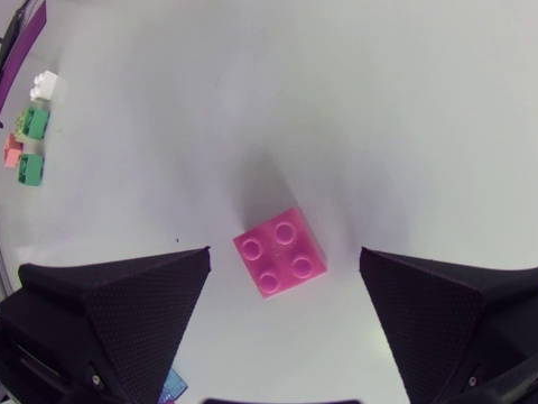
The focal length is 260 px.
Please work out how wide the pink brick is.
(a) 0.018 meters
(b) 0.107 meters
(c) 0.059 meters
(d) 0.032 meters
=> (d) 0.032 meters
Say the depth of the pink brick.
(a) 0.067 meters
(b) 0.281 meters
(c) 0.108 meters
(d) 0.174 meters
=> (c) 0.108 meters
